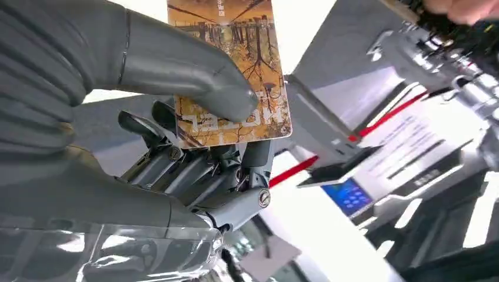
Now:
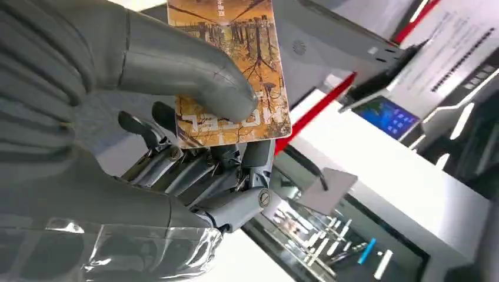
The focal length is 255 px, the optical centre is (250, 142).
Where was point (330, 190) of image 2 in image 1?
[272, 258]
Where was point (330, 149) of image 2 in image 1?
[286, 211]
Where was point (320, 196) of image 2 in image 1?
[261, 263]
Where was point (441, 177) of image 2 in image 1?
[382, 262]
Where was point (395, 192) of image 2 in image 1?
[337, 269]
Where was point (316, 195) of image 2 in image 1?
[257, 261]
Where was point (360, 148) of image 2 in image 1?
[314, 218]
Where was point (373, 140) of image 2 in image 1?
[328, 213]
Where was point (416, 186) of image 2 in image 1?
[357, 267]
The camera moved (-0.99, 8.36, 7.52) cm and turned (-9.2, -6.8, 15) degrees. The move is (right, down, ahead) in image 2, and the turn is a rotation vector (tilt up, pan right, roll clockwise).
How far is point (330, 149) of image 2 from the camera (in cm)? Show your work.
In image 1: (286, 211)
Lens distortion: small
Without the rotation = (286, 211) rotated by (9.2, 6.8, -15) degrees = (327, 155)
Disparity in y = 155 - 149 = 6 px, too small to triangulate
Estimated depth ~ 312.2 cm
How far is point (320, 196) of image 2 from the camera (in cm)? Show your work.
In image 1: (261, 263)
Lens distortion: small
Without the rotation = (261, 263) rotated by (9.2, 6.8, -15) degrees = (315, 208)
Disparity in y = 208 - 196 = 12 px
Pixels from centre = 208 - 142 = 66 px
Depth = (focal length * move down - pixels from centre * move ahead) / disparity = (255 * 8.36 - 66 * 7.52) / 12 = (2131.8 - 496.32) / 12 = 1635.48 / 12 = 136.3 cm
